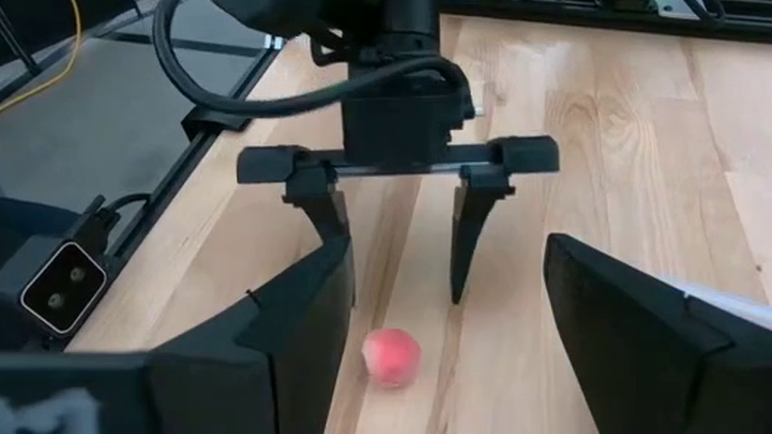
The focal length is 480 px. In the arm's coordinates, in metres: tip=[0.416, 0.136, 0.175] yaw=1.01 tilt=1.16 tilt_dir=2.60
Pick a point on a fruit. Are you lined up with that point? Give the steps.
Fruit: at (389, 355)
Spot straight below the gripper: below the picture
Offset right in the picture ≈ -0.024 m
Offset up in the picture ≈ 0.046 m
Picture right, in the arm's axes = (cos(yaw), sin(yaw)) = (cos(1.01), sin(1.01)) = (0.532, 0.847)
Picture up, in the arm's axes = (-sin(yaw), cos(yaw)) = (-0.847, 0.532)
Move = offset right × picture right + offset up × picture up = -0.024 × (0.532, 0.847) + 0.046 × (-0.847, 0.532) = (-0.052, 0.004) m
Goal = tip + move = (0.416, 0.136) + (-0.052, 0.004) = (0.364, 0.140) m
Distance to move = √((-0.052)² + 0.004²) = 0.052 m
Lined up (within 0.02 m)? 0.052 ≥ 0.02, so no
